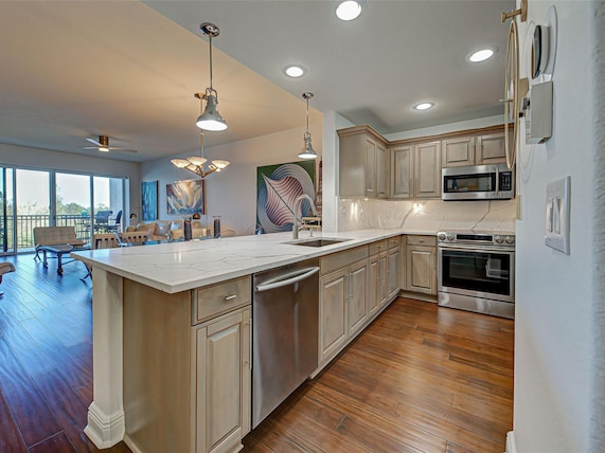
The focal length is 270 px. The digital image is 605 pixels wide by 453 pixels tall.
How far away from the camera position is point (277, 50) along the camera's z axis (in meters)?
2.13

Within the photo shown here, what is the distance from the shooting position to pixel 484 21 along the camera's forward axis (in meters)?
1.84

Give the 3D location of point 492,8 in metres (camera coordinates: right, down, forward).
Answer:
(1.21, -1.39, 1.72)

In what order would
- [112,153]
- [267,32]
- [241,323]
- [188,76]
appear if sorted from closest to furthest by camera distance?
[241,323]
[267,32]
[188,76]
[112,153]

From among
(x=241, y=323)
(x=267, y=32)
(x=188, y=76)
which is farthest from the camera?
(x=188, y=76)

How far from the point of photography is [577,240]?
43cm

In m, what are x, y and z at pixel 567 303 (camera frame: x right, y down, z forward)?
(0.50, 0.15, 0.51)

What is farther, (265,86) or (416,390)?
(265,86)

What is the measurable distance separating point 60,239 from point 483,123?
810cm

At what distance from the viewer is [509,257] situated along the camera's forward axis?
2.82 metres

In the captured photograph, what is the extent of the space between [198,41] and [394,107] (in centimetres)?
227

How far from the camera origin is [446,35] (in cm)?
197

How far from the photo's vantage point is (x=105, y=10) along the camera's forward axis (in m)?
2.13

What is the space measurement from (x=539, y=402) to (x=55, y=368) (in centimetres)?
282

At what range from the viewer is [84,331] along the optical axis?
8.52 feet

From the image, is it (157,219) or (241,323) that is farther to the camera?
(157,219)

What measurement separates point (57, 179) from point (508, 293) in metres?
9.95

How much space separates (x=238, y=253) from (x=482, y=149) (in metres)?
3.27

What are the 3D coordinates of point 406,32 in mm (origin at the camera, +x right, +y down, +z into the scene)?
(747, -1401, 1942)

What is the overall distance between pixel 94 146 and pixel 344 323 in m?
6.86

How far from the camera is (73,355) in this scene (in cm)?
219

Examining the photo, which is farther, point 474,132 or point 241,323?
point 474,132

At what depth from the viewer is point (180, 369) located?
1098 millimetres
